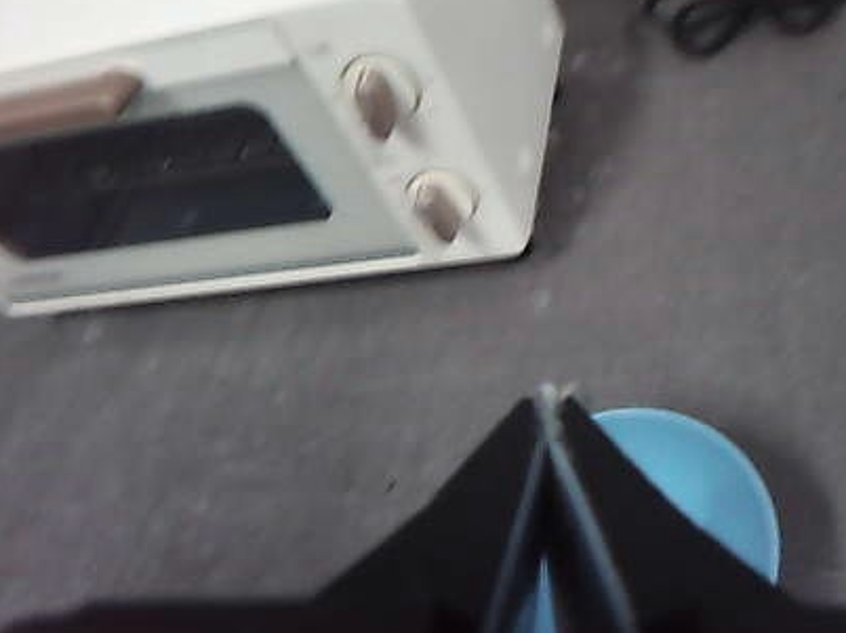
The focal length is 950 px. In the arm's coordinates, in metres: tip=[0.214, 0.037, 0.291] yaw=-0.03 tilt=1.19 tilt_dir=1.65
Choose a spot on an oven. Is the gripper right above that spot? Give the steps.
Oven: at (200, 74)
Spot straight below the gripper: below the picture
Offset right in the picture ≈ -0.196 m
Offset up in the picture ≈ 0.297 m
Picture right, in the arm's axes = (cos(yaw), sin(yaw)) = (cos(-0.03), sin(-0.03)) = (1.000, -0.030)
Picture up, in the arm's axes = (-sin(yaw), cos(yaw)) = (0.030, 1.000)
Move = offset right × picture right + offset up × picture up = -0.196 × (1.000, -0.030) + 0.297 × (0.030, 1.000) = (-0.187, 0.303) m
Goal = tip + move = (0.214, 0.037) + (-0.187, 0.303) = (0.027, 0.340) m
Distance to move = √((-0.187)² + 0.303²) = 0.356 m
Lined up (within 0.02 m)? 0.356 ≥ 0.02, so no
